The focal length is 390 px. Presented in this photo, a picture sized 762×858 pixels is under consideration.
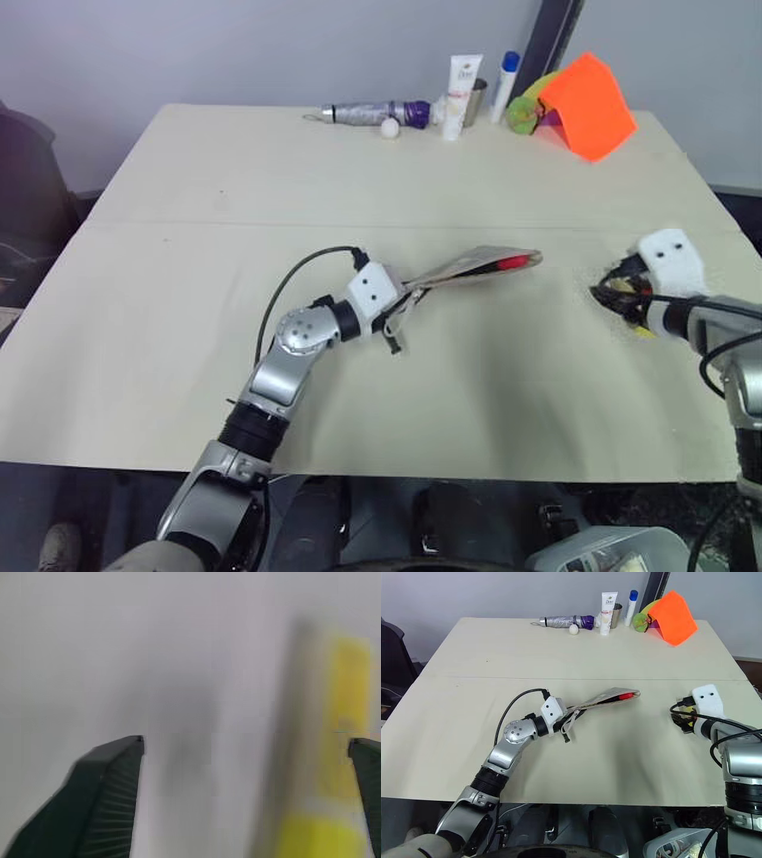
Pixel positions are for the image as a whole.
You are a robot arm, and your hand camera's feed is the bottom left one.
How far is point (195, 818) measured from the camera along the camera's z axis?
0.448 ft

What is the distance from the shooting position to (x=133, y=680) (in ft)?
0.485

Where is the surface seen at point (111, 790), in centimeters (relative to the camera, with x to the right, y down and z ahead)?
(-1.5, 1.4, 7.5)

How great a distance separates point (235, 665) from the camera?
0.532 feet

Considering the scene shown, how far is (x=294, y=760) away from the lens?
0.500 ft

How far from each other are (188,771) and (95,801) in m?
0.076

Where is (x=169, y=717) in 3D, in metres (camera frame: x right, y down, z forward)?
(-0.008, 0.001, 0.147)

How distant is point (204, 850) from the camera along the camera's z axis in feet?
0.437

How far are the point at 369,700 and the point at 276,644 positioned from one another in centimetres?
4.7

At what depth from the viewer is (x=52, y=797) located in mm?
69

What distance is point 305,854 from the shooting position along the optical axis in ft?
0.456

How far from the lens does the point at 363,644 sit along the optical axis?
0.176 m

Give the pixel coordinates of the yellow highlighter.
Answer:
(328,804)

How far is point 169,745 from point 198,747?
1.1cm

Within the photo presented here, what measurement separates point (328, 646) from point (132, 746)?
0.379 feet
